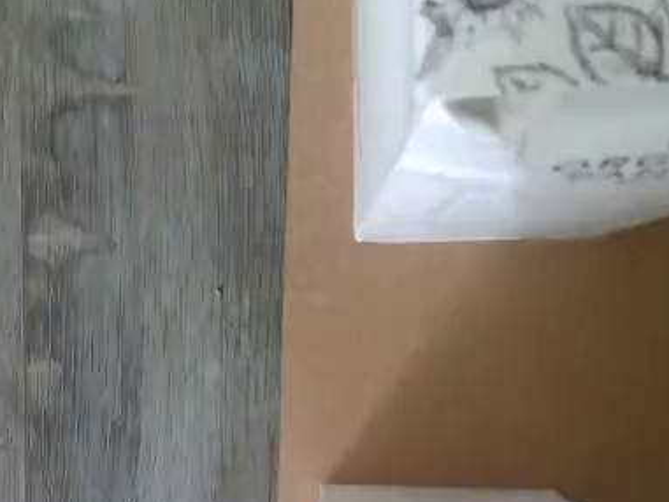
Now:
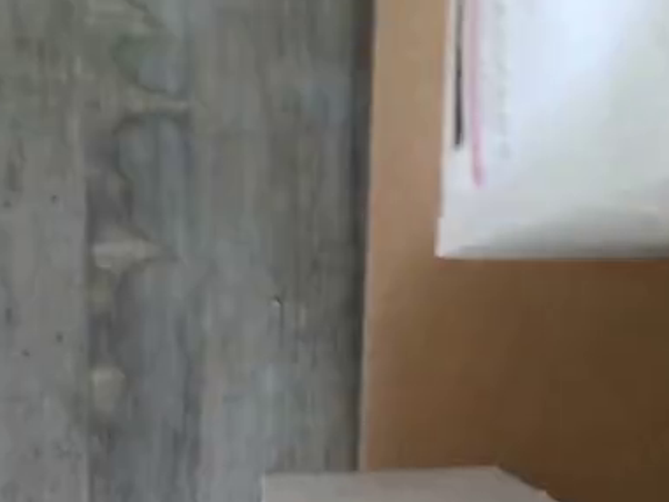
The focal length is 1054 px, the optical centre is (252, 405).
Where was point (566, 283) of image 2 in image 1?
[491, 263]
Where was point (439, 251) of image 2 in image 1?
[357, 236]
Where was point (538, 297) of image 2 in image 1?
[462, 278]
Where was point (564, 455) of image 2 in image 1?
[491, 444]
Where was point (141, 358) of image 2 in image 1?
[79, 350]
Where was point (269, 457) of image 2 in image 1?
[211, 450]
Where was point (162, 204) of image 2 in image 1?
[99, 192]
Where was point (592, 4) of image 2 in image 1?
out of view
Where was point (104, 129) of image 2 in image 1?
[40, 116]
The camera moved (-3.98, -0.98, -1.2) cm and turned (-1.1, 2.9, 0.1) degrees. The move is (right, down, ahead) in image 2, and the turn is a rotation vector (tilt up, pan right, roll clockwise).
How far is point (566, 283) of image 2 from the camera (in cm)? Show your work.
Same point in image 1: (491, 263)
Lens distortion: small
With the camera's turn undone = (491, 263) rotated by (1.1, -2.9, -0.1) degrees = (436, 244)
Disparity in x = 436 − 566 = -130 px
Pixels from centre = 436 − 252 = 184 px
Depth = (focal length × move right − pixels from centre × move ahead) / disparity = (1054 × (-3.98) − 184 × (-1.2)) / (-130) = (-4194.92 − (-220.8)) / (-130) = -3974.12 / (-130) = 30.6 cm
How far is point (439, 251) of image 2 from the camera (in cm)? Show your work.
Same point in image 1: (357, 236)
Lens distortion: small
With the camera's turn undone = (357, 236) rotated by (1.1, -2.9, -0.1) degrees = (303, 216)
Disparity in x = 303 − 439 = -136 px
Pixels from centre = 303 − 252 = 51 px
Depth = (focal length × move right − pixels from centre × move ahead) / disparity = (1054 × (-3.98) − 51 × (-1.2)) / (-136) = (-4194.92 − (-61.2)) / (-136) = -4133.72 / (-136) = 30.4 cm
